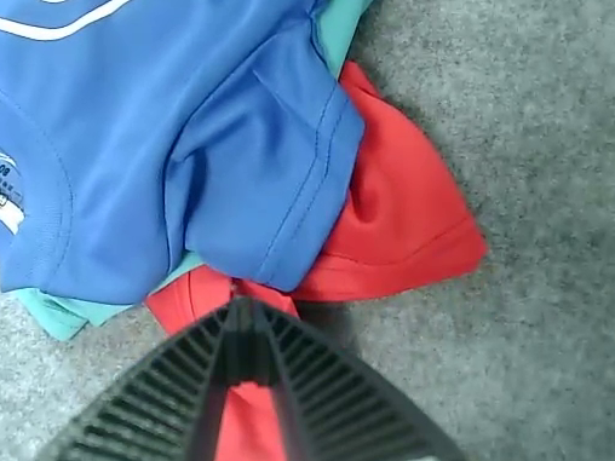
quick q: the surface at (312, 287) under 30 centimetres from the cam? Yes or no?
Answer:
yes
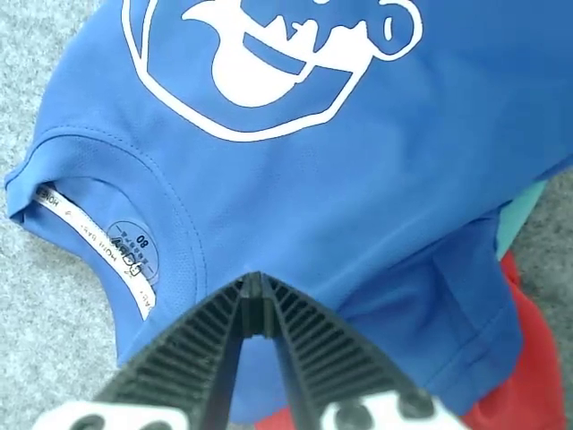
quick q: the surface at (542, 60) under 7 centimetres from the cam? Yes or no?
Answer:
no
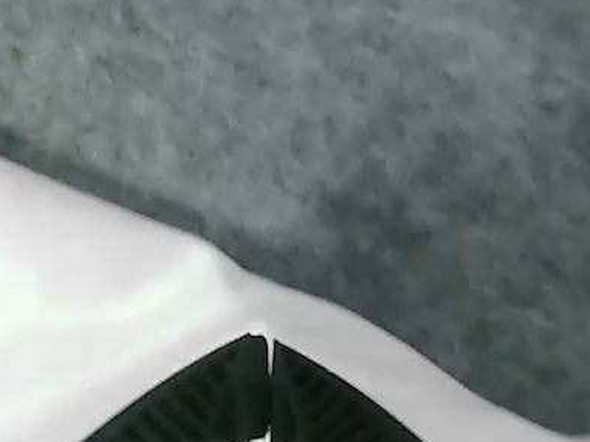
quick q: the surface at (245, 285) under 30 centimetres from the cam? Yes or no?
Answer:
yes
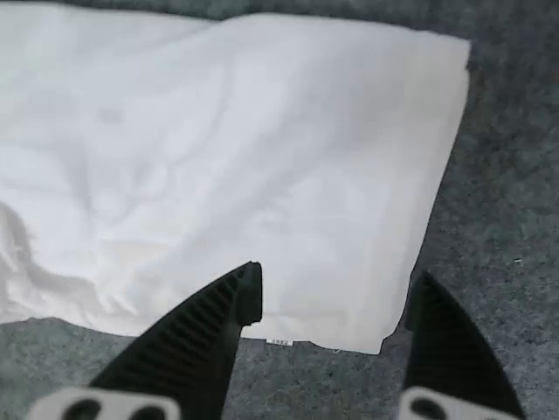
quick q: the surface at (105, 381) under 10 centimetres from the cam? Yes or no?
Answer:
yes
